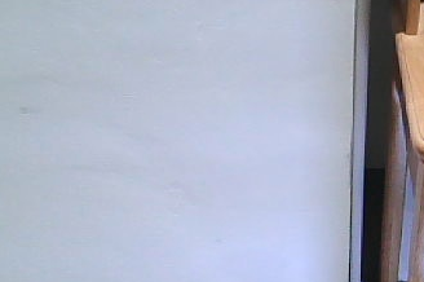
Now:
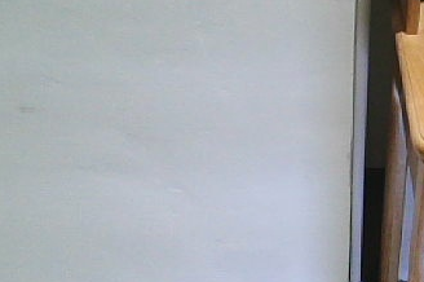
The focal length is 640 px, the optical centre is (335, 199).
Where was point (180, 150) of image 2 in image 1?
[180, 151]
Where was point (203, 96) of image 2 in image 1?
[203, 96]
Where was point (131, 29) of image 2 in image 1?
[131, 29]
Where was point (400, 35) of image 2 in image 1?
[400, 36]
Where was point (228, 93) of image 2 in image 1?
[228, 94]
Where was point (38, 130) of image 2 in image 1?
[38, 130]
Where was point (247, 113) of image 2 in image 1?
[247, 113]
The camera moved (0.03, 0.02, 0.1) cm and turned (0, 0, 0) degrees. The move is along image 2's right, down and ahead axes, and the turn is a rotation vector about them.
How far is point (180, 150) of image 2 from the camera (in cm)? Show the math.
In image 1: (180, 151)
Lens distortion: small
Without the rotation = (180, 151) rotated by (0, 0, 0) degrees = (180, 151)
Parallax in y = 151 - 150 = 1 px, too small to triangulate
Depth by eye ~ 94.2 cm
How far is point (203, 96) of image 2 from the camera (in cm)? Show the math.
In image 1: (203, 96)
Lens distortion: small
Without the rotation = (203, 96) rotated by (0, 0, 0) degrees = (203, 96)
Parallax in x = 203 - 203 = 0 px, too small to triangulate
Depth by eye ~ 89.3 cm
